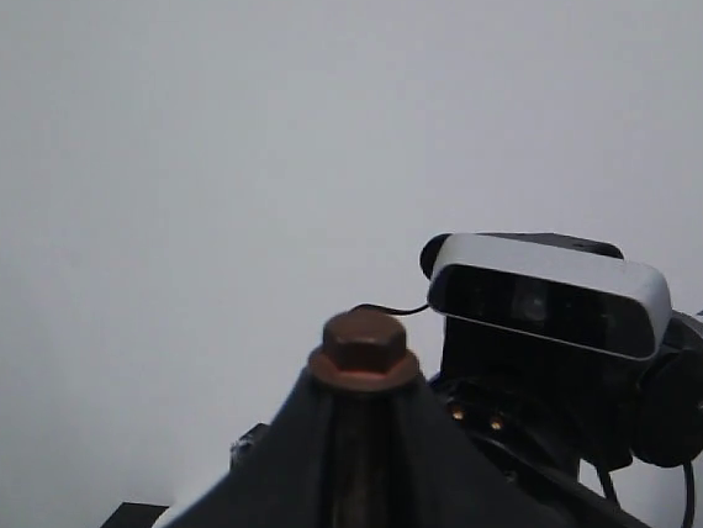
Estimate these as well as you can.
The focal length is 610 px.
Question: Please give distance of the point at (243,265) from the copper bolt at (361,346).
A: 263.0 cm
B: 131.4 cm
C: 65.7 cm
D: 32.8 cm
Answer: C: 65.7 cm

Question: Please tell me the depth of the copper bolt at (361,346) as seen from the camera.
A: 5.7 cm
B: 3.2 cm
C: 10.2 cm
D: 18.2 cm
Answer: C: 10.2 cm

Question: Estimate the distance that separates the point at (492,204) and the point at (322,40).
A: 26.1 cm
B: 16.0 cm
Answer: A: 26.1 cm

